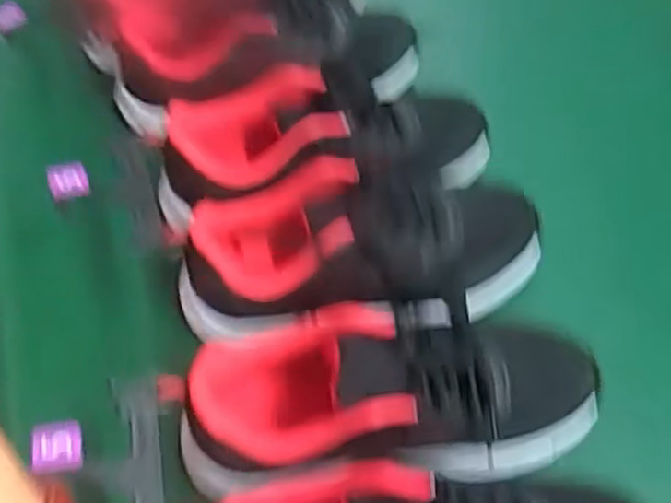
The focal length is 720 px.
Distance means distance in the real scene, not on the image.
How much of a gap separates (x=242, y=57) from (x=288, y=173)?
11.9 cm

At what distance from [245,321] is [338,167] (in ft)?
0.401

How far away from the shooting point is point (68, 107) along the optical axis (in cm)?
59.1

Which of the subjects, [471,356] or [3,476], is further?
[471,356]

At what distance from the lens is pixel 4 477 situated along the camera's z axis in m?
0.261

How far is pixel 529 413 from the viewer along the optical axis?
17.69 inches

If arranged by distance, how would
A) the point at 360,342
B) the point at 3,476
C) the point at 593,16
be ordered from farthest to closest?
the point at 593,16, the point at 360,342, the point at 3,476

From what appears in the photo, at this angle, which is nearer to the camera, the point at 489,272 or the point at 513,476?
the point at 513,476

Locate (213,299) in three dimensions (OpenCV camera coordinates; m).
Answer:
(-0.081, 0.032, 0.478)

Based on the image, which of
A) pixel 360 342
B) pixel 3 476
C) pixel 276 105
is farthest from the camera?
pixel 276 105

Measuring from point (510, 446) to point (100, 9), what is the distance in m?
0.442

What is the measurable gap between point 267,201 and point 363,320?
0.410 feet

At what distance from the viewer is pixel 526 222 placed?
20.54 inches

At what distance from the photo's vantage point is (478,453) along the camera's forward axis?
1.452 ft

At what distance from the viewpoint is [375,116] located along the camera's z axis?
51.1 cm

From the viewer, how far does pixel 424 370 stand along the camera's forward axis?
0.401 metres

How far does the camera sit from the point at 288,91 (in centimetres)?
52.6

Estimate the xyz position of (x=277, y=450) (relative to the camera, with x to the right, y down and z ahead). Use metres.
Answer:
(-0.032, 0.109, 0.395)

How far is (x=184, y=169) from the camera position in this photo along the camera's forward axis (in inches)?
19.83

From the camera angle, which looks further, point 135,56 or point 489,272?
point 135,56

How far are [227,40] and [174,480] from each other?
32.4cm

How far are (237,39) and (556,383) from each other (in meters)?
0.342

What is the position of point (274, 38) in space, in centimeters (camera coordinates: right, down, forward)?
(-4.7, -16.3, 55.2)
